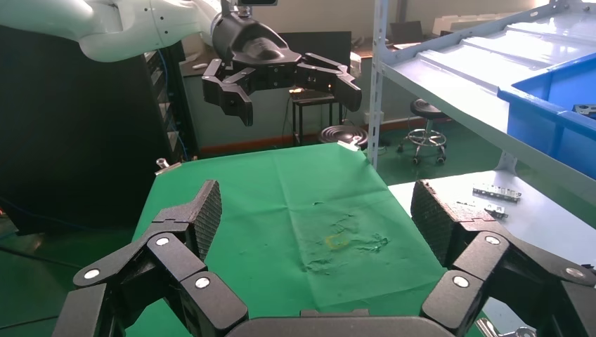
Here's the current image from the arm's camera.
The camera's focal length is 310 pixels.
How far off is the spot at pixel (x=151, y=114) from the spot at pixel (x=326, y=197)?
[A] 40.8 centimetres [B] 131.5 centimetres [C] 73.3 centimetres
B
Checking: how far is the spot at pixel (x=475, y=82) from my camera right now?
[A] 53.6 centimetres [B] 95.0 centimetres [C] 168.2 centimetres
A
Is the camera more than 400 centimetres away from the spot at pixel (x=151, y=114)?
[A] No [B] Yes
A
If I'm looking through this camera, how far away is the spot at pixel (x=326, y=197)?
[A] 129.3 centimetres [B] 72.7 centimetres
B
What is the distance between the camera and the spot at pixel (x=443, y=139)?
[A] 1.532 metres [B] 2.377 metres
B
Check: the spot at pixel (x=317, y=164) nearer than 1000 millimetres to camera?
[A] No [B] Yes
B
